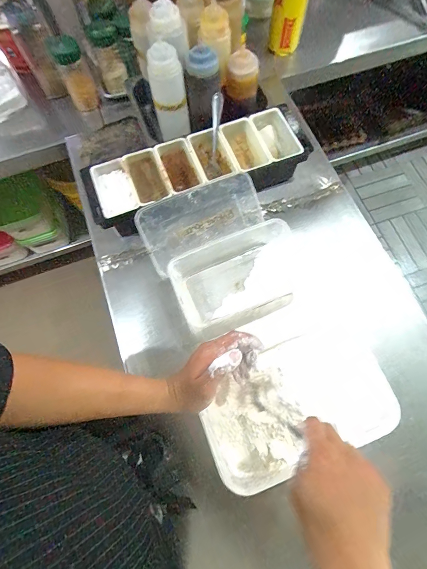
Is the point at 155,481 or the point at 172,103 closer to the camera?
the point at 155,481

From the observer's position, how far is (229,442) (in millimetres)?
495

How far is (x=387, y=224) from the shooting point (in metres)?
1.503

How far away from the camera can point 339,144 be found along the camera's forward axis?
4.620 ft

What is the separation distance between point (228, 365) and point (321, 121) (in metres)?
1.350

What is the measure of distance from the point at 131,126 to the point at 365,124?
3.742 ft

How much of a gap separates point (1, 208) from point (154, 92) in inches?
27.84

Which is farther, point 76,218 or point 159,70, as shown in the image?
point 76,218

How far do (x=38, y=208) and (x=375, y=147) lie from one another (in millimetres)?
1504

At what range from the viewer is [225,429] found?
49.6cm

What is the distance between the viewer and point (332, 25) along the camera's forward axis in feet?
3.142

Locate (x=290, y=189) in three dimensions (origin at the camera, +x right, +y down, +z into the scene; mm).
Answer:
(185, -229, 722)

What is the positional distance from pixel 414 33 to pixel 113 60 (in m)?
0.886

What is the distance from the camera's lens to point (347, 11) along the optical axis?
92.9 cm

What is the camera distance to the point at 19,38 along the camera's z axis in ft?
2.041

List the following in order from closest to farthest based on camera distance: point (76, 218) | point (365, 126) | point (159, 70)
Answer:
point (159, 70)
point (76, 218)
point (365, 126)

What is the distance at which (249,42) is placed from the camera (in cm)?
93.3

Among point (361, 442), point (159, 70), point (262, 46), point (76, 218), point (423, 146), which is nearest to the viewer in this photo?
point (361, 442)

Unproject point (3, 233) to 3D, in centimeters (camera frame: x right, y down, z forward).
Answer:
(-75.5, -18.5, 107.4)

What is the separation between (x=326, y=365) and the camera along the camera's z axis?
488mm

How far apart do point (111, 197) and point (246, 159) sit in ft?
1.066

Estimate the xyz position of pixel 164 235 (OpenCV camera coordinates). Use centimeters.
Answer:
(-10.4, -10.2, 62.7)

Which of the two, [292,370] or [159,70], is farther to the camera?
[159,70]
